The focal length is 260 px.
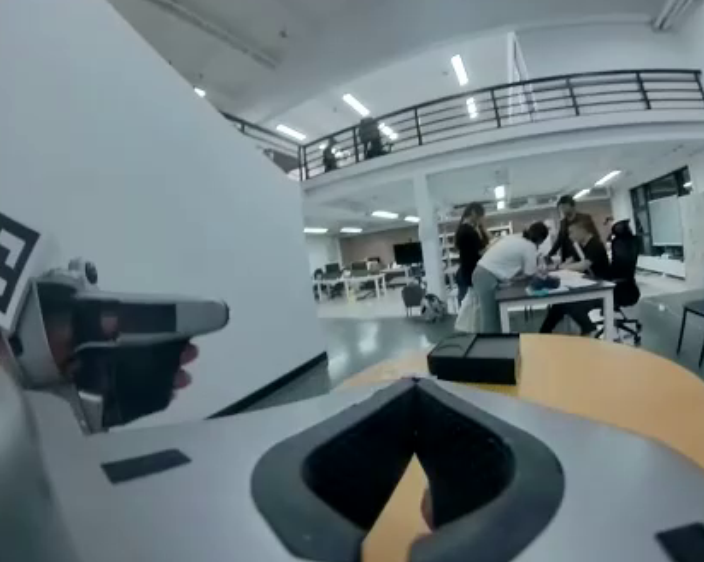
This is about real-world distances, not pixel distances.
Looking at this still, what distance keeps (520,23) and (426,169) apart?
298.5 centimetres

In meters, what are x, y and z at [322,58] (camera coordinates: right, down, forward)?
(-0.788, -3.949, 3.821)

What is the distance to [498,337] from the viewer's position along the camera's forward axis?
0.738 m

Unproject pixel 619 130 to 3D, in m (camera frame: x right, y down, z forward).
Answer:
(3.411, -1.968, 1.850)

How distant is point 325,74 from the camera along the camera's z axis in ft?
13.493

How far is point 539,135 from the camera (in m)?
2.453

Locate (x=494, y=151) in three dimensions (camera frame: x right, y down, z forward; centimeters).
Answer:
(187.0, -177.4, 285.0)

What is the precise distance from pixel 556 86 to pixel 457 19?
6.382 feet

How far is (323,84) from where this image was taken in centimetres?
433.4

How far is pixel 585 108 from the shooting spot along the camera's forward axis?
2.206 meters

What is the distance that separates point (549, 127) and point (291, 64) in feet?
15.142

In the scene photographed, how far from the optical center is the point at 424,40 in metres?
3.102

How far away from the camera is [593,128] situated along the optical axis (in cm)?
204.1

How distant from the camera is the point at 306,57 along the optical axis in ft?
12.527

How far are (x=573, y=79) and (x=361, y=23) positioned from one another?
3.515m

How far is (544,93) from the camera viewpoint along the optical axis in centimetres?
252.2

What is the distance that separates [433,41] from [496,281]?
13.650ft

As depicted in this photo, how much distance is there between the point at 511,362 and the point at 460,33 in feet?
16.036
